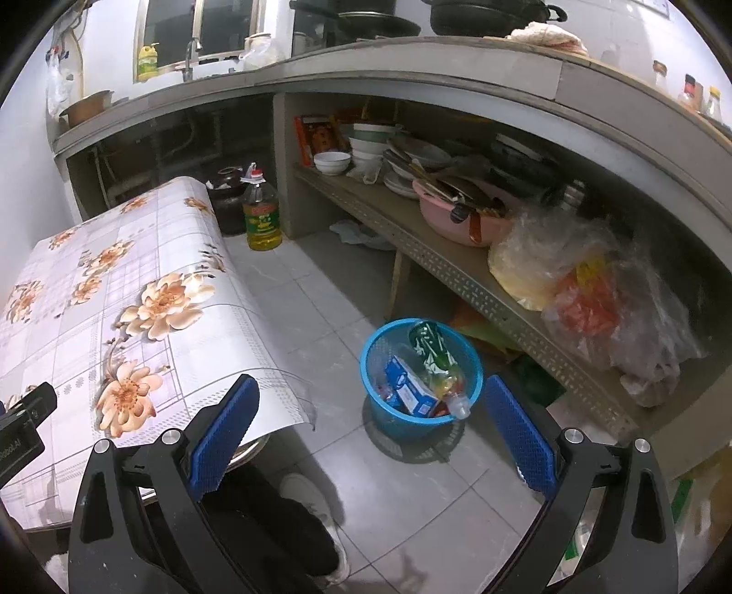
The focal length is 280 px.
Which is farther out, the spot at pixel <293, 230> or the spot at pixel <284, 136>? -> the spot at pixel <293, 230>
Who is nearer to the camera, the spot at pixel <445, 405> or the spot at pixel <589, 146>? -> the spot at pixel <589, 146>
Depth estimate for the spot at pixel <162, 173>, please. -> roughly 1027 mm
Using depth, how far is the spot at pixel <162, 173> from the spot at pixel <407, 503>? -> roughly 1683 mm
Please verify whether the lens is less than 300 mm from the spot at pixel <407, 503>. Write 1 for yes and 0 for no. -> 0
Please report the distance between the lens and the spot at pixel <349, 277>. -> roughly 1048 mm
